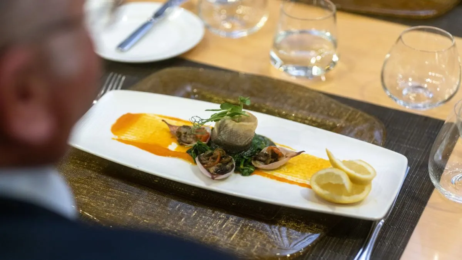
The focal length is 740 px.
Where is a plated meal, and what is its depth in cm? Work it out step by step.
Pixel: (242, 152)
Endpoints: (81, 120), (399, 187)
Apparent size = √((399 − 81)² + (187 − 120)²) = 325 px
Physical size ≈ 33.1 cm
Distance = focal length × physical size / apparent size = 740 × 33.1 / 325 = 75.4 cm
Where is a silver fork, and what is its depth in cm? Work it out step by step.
Pixel: (111, 84)
Endpoints: (92, 101), (122, 75)
Apparent size = √((122 − 92)² + (101 − 75)²) = 40 px
Physical size ≈ 4.8 cm
Distance = focal length × physical size / apparent size = 740 × 4.8 / 40 = 88.8 cm
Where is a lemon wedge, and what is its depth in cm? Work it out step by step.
Pixel: (337, 187)
Endpoints: (311, 179), (367, 195)
Apparent size = √((367 − 311)² + (195 − 179)²) = 58 px
Physical size ≈ 5.4 cm
Distance = focal length × physical size / apparent size = 740 × 5.4 / 58 = 68.9 cm
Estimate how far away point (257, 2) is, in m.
1.015
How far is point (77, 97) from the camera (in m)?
0.493
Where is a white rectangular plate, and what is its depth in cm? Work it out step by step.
Pixel: (240, 185)
Endpoints: (78, 122), (399, 185)
Apparent size = √((399 − 78)² + (185 − 122)²) = 327 px
Physical size ≈ 33.5 cm
Distance = focal length × physical size / apparent size = 740 × 33.5 / 327 = 75.8 cm
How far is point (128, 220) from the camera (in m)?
0.692
